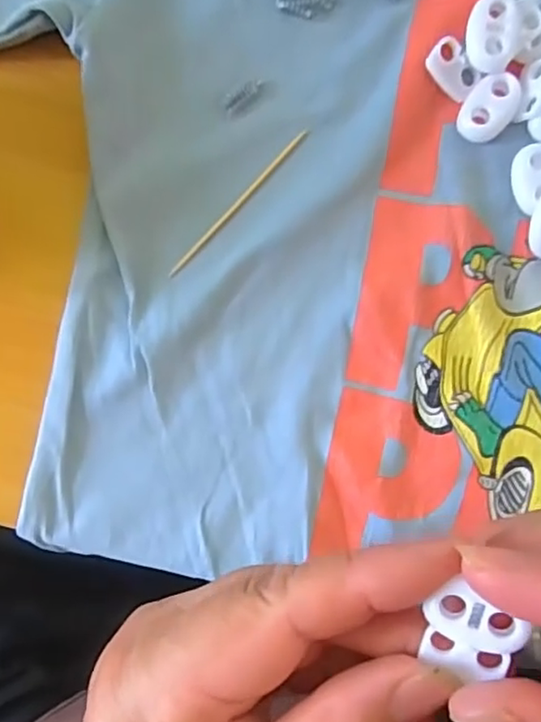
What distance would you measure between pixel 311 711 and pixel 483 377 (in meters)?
0.123

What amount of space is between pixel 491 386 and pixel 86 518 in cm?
14.1

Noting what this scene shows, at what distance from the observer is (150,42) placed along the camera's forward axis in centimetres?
21.0

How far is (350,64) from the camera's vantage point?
0.215 metres

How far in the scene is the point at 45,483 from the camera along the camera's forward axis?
20.3 cm

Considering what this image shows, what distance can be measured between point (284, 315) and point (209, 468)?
5.6 cm

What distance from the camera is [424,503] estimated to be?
0.672ft

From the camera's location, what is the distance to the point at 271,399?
0.680ft

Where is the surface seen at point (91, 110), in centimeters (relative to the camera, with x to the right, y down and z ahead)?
(-5.5, -7.5, 20.5)

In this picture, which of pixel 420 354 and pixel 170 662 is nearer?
pixel 170 662

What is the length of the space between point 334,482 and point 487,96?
13.0cm

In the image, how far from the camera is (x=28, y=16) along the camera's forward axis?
20.3cm

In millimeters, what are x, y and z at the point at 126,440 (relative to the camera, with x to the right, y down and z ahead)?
(-48, 27, 207)

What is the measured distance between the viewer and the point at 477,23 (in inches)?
8.16

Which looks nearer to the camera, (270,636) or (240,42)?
(270,636)

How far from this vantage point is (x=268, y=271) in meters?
0.210

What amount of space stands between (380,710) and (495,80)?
187mm

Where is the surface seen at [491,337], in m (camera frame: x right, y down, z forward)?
(0.072, -0.006, 0.207)

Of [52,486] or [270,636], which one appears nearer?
[270,636]

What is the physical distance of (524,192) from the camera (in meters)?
0.209

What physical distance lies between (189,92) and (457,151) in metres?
0.088
